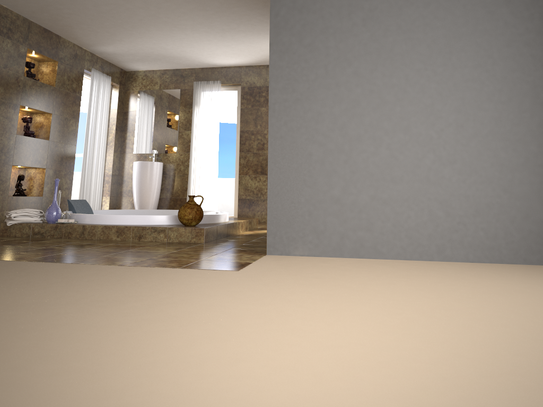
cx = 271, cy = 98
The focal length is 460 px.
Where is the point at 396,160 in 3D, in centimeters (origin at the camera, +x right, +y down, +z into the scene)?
(85, 42, 310)

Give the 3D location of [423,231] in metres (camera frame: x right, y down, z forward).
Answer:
(0.99, 0.86, 2.97)

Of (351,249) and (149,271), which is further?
(351,249)

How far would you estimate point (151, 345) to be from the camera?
4.01 ft

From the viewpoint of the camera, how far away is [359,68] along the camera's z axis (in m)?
3.28

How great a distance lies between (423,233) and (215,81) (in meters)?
5.14

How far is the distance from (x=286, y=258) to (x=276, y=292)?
1.09 meters

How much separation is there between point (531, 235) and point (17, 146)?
5.29 meters

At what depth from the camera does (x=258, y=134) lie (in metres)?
7.28

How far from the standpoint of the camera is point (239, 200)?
7112 mm

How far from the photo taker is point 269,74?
3405 millimetres

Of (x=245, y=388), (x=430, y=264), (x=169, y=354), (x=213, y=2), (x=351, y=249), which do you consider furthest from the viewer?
(x=213, y=2)

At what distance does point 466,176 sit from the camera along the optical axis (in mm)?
2992

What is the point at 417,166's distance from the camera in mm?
3064

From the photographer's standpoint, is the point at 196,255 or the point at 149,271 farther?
the point at 196,255

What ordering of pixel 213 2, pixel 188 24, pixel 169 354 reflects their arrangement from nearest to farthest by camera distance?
1. pixel 169 354
2. pixel 213 2
3. pixel 188 24

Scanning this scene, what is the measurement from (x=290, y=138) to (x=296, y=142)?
0.06 m

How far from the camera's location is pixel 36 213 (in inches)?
170

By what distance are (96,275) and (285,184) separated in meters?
1.38

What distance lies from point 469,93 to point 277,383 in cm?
258

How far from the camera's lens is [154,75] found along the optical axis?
786 cm

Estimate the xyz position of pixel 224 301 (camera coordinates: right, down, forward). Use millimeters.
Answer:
(-181, 773, 1744)

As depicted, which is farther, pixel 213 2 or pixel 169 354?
pixel 213 2
